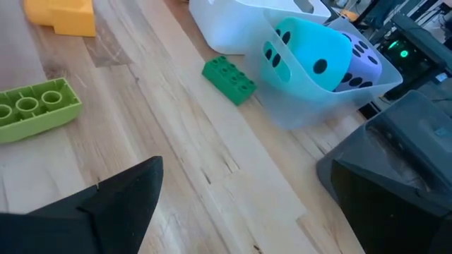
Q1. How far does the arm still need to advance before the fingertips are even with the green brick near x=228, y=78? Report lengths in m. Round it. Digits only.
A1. 0.19

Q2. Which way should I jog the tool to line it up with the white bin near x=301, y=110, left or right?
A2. right

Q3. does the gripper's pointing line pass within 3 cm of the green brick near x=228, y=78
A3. yes

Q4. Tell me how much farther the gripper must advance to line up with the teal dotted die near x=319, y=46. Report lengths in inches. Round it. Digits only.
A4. 7

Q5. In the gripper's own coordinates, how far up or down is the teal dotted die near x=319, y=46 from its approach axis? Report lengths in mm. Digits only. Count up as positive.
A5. +51

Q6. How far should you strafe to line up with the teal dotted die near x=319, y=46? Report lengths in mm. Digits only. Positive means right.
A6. +90

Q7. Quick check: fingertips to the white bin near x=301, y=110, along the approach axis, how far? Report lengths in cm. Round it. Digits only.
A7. 16

